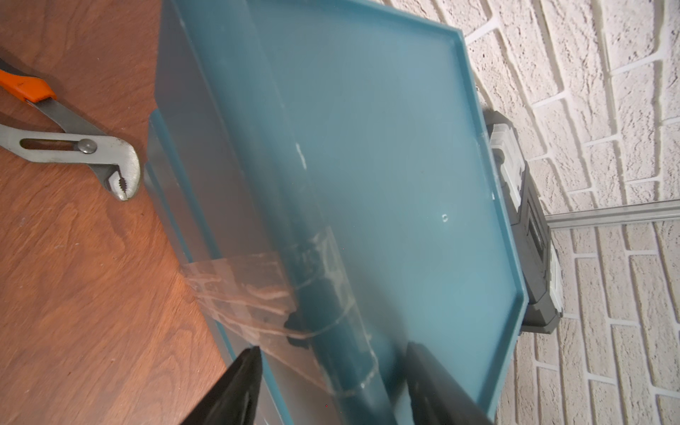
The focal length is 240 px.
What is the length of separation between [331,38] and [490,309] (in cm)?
17.1

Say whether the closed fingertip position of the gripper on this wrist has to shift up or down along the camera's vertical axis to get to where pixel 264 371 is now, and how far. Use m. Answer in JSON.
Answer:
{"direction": "down", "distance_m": 0.018}

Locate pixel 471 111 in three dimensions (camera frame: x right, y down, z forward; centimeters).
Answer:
(10.1, -7.2, 17.6)

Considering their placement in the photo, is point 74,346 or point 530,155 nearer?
point 74,346

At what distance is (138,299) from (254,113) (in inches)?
9.57

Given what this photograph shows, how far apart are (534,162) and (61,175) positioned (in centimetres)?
79.7

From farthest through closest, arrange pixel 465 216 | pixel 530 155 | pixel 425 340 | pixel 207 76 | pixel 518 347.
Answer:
1. pixel 518 347
2. pixel 530 155
3. pixel 465 216
4. pixel 425 340
5. pixel 207 76

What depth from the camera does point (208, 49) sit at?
6.0cm

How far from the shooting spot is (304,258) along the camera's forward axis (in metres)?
0.063

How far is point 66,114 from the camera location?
19.9cm

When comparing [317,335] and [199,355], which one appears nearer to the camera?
[317,335]

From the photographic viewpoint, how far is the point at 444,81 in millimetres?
155

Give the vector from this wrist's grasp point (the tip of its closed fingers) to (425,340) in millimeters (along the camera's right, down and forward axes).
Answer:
(41, 3, 14)

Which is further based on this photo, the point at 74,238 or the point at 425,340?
the point at 74,238

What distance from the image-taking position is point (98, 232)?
0.677ft

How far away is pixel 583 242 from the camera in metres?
0.675

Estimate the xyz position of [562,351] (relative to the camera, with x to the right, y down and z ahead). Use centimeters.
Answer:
(59.0, 33.1, 61.5)

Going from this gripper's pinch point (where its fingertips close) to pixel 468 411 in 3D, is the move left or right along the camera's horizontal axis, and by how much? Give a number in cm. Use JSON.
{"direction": "right", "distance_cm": 3.3}

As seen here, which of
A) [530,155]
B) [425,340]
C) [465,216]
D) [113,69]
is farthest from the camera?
[530,155]

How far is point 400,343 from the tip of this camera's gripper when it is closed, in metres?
0.027

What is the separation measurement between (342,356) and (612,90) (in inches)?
23.99

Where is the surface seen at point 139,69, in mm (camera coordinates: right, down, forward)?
(-199, -139, 240)

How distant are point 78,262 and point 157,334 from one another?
86 mm

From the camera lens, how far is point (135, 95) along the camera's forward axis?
0.772 feet

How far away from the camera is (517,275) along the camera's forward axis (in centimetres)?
18.6

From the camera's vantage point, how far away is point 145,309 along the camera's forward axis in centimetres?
21.9

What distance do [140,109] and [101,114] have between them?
3.0 centimetres
